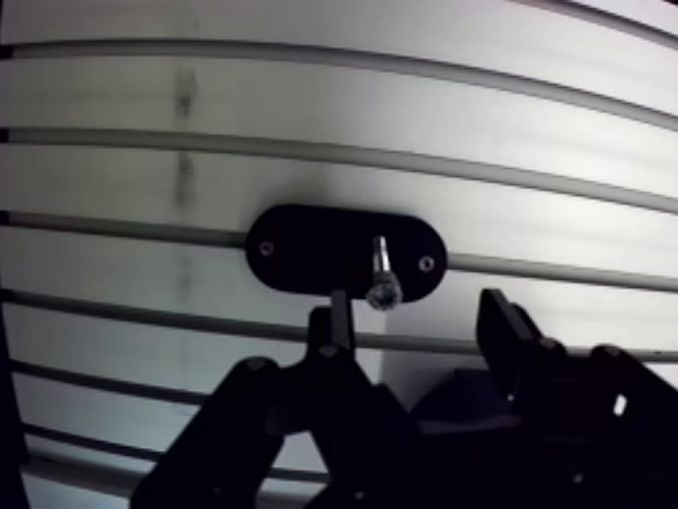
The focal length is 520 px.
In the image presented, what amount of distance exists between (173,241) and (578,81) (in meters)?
0.239

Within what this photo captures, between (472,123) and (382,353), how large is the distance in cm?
13.6

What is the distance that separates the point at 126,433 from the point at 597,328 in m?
0.304

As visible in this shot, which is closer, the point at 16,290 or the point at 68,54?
the point at 68,54

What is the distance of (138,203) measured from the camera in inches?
10.42

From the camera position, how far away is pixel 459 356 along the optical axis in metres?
0.291

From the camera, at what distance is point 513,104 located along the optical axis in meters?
0.256

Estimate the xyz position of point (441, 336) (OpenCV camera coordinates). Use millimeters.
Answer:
(58, 46, 287)

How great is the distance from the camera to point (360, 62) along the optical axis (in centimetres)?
25.5

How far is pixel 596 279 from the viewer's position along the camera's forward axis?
0.287m

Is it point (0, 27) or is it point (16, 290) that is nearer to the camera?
point (0, 27)

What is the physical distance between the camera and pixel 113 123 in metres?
0.254

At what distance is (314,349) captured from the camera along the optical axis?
140mm

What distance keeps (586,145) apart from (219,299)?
0.725 ft

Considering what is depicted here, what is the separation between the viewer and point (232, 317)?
282mm

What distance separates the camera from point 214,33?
9.61 inches

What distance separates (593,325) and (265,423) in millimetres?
241

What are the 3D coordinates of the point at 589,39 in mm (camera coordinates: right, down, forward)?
(139, -119, 246)

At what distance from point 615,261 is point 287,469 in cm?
24.0

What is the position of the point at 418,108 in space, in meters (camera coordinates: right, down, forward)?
(0.041, -0.074, 0.256)

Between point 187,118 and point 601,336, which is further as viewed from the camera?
point 601,336
